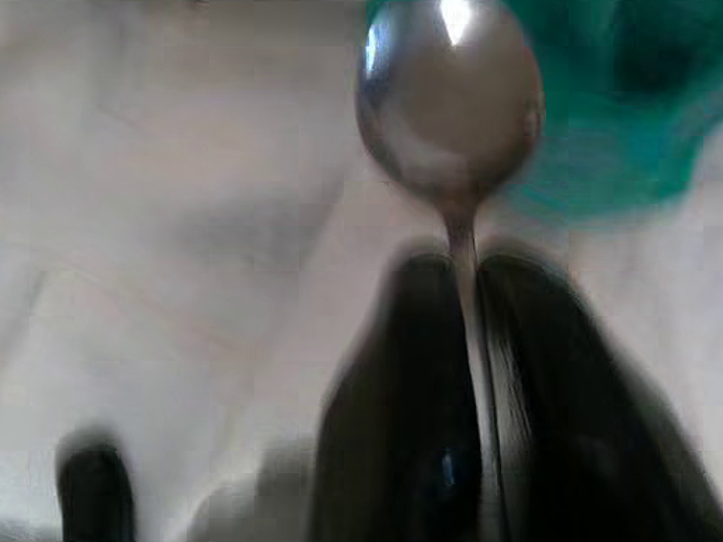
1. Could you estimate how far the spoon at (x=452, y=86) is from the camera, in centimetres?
11 centimetres.
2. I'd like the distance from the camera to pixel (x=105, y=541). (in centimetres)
59 centimetres.
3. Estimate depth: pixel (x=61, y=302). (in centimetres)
68 centimetres.
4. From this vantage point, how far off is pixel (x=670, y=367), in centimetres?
59 centimetres.
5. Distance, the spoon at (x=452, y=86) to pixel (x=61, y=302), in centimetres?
69 centimetres.
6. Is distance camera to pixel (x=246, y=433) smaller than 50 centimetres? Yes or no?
No.
